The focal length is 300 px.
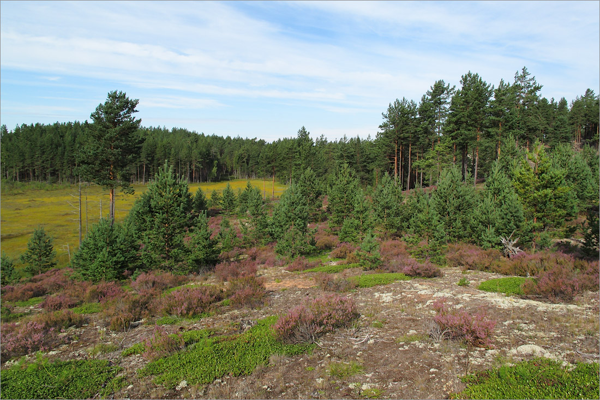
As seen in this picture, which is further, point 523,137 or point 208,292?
point 523,137

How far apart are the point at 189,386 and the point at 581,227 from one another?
20.1 meters

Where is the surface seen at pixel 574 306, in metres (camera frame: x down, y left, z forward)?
(3.41, -8.75, 9.73)

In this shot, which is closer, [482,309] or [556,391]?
[556,391]

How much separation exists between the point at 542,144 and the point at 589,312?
1357cm

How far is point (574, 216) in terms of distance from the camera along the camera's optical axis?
20.7 meters

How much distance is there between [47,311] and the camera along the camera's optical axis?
45.1 ft

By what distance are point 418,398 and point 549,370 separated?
2.68m

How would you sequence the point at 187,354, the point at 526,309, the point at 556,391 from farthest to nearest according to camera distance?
the point at 526,309 > the point at 187,354 > the point at 556,391

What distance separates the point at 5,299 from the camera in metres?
17.6

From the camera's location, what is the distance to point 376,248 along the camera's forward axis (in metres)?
18.7

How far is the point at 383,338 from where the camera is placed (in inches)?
328

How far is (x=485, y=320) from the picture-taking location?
7633 mm

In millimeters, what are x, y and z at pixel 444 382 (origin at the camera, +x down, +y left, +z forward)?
(3577, -2835, 5961)

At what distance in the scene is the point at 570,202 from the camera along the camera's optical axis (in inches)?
725

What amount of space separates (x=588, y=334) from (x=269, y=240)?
24246 mm

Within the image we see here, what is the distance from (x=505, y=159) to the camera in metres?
34.2

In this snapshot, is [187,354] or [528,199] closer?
[187,354]

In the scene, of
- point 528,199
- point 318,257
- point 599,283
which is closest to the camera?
point 599,283

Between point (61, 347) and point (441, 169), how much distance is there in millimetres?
45136

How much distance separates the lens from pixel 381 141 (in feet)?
172

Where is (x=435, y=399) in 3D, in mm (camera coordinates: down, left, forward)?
(3583, -2430, 5480)

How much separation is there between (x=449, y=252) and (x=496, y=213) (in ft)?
12.4
